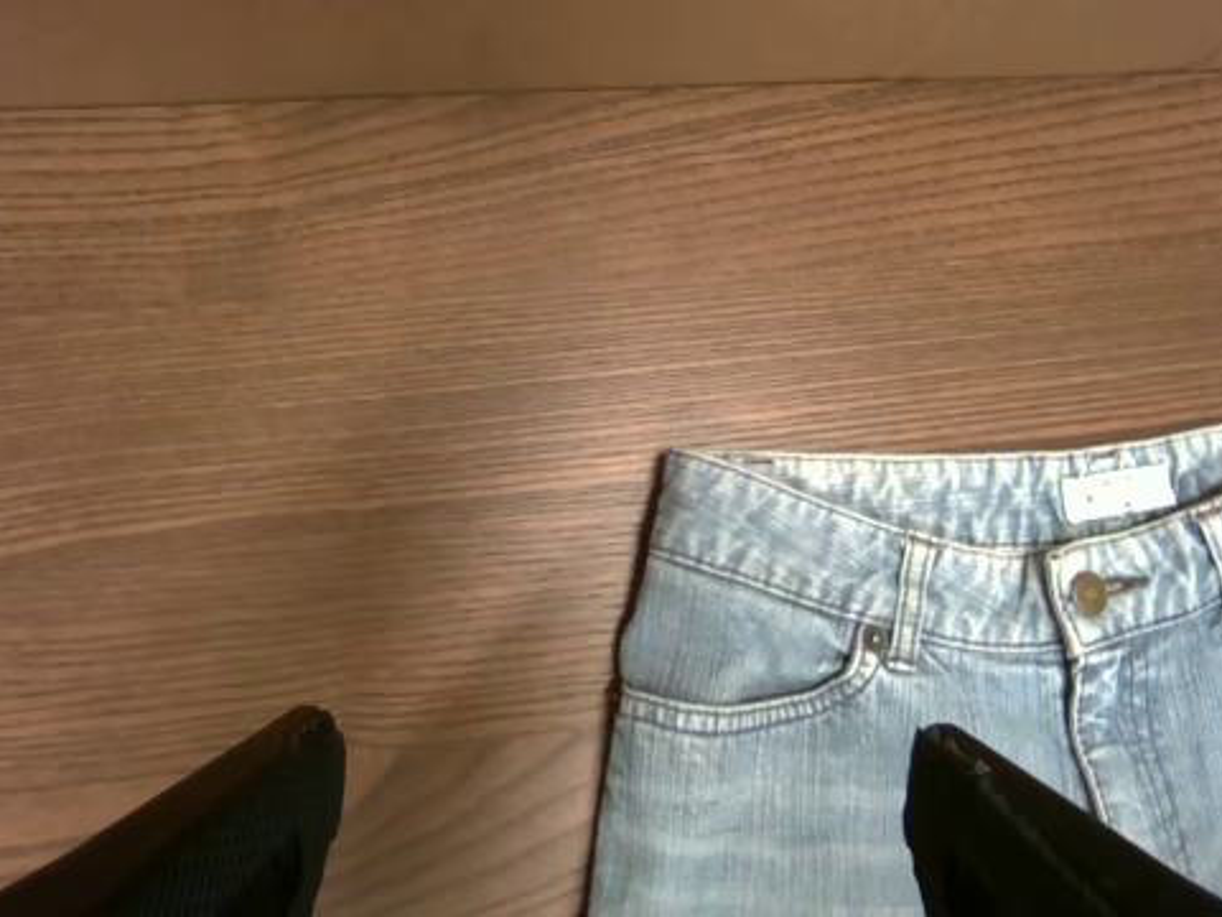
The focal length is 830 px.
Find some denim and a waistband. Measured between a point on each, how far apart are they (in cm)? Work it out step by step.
Denim: pixel (859, 612), depth ≈ 32.7 cm
Waistband: pixel (920, 543), depth ≈ 33.4 cm
Difference in the image plane ≈ 3.8 cm
Depth difference = 33.4 - 32.7 = 0.7 cm
Straight-line distance = √(difference in the image plane² + depth difference²) = √(3.8² + 0.7²) = 3.9 cm
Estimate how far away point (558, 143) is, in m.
0.338
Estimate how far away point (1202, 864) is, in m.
0.329
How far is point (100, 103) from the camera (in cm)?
31.3
